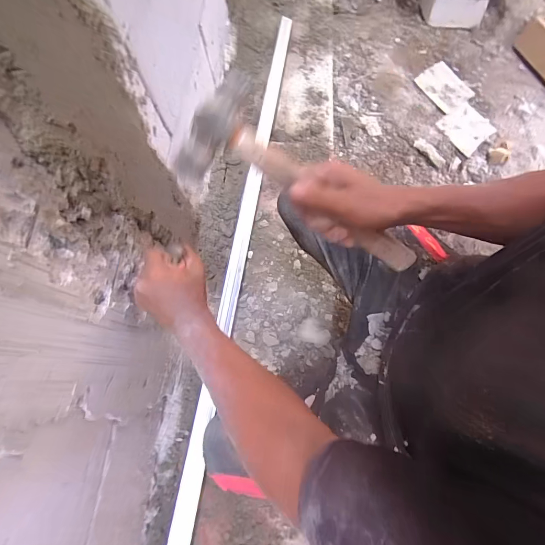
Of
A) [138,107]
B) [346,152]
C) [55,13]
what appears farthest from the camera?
[346,152]

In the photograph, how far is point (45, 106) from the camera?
0.959 ft

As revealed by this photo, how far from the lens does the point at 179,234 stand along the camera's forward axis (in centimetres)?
64.2

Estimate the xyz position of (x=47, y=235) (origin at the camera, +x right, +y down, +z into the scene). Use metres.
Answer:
(-0.215, -0.037, 0.325)

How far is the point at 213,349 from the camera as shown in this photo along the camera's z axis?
1.289ft

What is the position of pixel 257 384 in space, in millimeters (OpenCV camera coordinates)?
(-14, 119, 355)

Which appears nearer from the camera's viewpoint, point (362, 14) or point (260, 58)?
point (260, 58)

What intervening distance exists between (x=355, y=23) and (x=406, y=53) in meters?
0.226

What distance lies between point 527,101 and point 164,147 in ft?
3.910

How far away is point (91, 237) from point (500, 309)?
0.426 metres

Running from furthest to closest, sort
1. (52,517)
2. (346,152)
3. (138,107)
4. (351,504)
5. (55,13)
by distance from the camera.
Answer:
(346,152) > (138,107) > (52,517) > (55,13) > (351,504)

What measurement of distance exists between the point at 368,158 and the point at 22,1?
854mm

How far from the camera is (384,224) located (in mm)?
342

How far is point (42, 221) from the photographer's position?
1.046 feet

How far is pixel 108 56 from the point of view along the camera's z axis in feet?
1.240

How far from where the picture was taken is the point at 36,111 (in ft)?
0.945

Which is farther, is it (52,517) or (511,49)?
(511,49)

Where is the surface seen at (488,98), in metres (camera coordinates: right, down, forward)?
(0.746, -0.599, 1.010)

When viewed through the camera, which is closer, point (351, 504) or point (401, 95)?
point (351, 504)

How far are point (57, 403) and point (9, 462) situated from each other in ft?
0.179

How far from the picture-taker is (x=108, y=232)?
42.6cm

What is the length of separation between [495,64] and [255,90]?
85.6cm

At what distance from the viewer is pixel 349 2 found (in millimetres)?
1190
